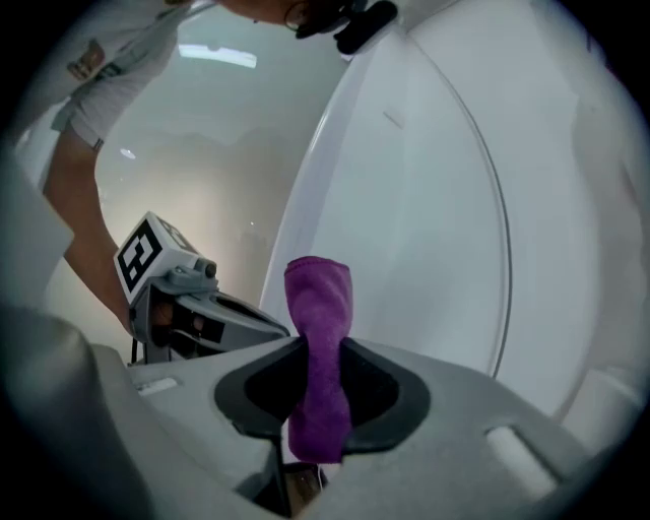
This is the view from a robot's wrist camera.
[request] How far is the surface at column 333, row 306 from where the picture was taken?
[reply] Estimated at 0.111 metres.
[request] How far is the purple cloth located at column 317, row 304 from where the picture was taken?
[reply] Estimated at 0.110 metres.
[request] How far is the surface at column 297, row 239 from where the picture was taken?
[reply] Estimated at 0.317 metres.
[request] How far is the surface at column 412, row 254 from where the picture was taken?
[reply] Estimated at 0.364 metres.
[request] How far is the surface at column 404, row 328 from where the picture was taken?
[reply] Estimated at 0.328 metres.
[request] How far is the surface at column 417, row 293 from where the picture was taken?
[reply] Estimated at 0.326 metres.
